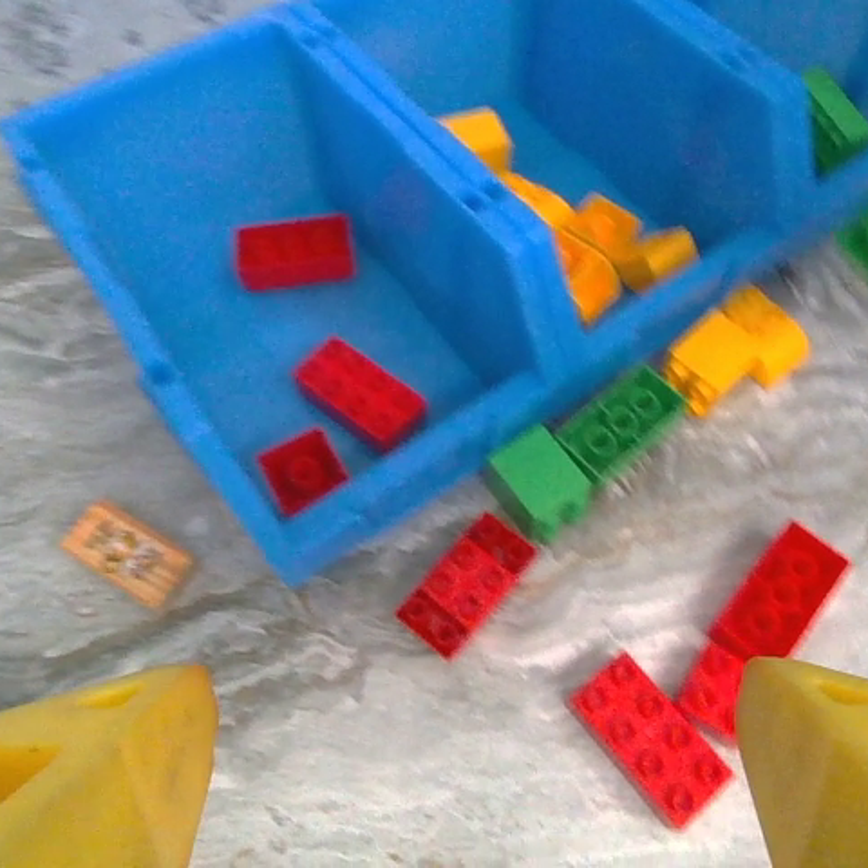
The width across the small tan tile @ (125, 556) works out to 1.2 inches.
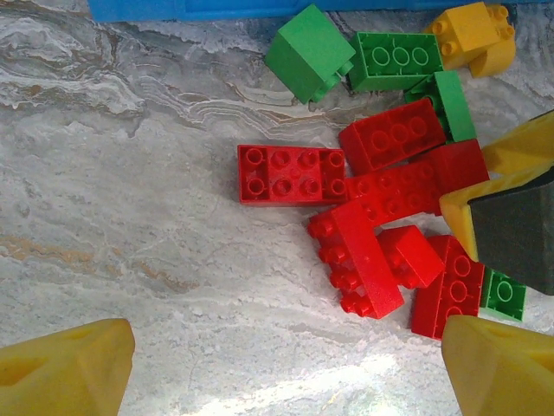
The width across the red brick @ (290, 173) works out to 1.3 inches.
